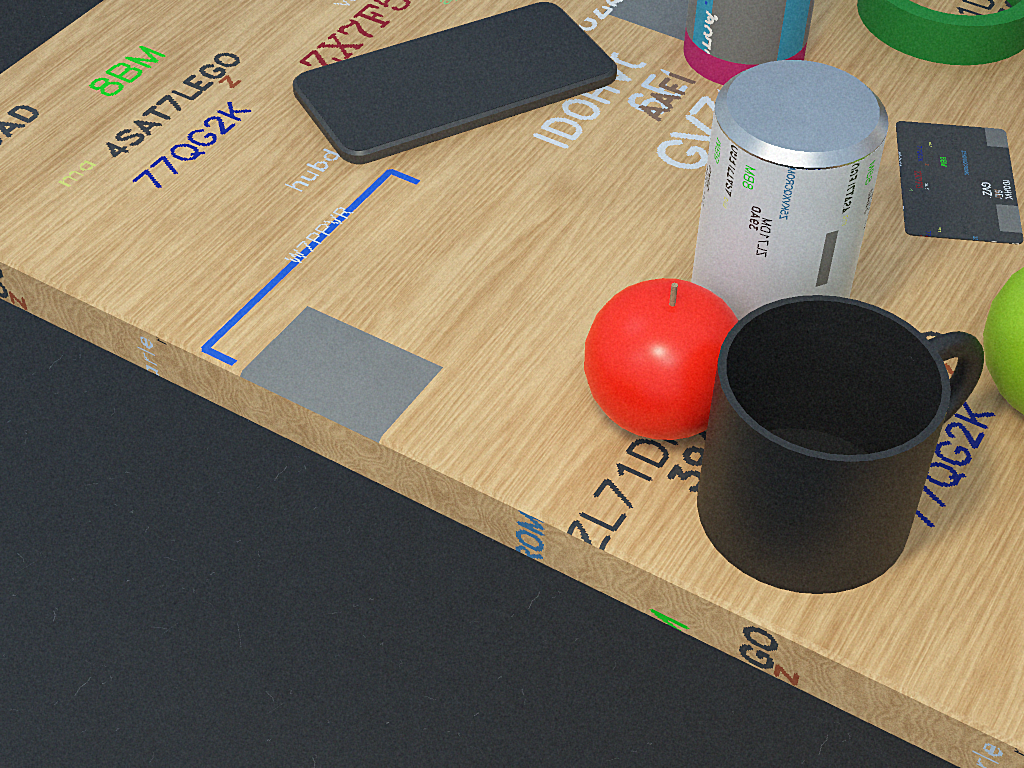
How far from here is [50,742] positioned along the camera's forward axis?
1.419 m

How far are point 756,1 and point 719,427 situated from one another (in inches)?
11.35

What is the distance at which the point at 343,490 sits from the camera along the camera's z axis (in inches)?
63.75

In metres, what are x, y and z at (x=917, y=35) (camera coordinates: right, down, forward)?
(0.209, -0.179, 0.852)

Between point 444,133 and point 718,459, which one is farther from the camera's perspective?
point 444,133

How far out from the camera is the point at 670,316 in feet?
2.089

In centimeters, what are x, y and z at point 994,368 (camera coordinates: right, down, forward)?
(19.4, -0.6, 66.4)

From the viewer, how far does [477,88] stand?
82.2 centimetres

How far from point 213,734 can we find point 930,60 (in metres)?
0.878

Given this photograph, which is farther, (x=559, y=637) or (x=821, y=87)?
(x=559, y=637)

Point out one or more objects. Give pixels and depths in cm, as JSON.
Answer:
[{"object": "can", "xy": [787, 184], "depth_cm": 61.6}, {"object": "mug", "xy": [830, 406], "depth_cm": 66.1}]

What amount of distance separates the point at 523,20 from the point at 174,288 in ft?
0.827

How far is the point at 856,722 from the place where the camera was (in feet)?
4.750

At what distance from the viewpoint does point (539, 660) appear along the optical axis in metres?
1.486

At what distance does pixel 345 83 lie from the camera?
82.3cm

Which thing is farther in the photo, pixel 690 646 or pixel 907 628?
pixel 690 646

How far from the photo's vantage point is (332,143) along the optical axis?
79.7cm
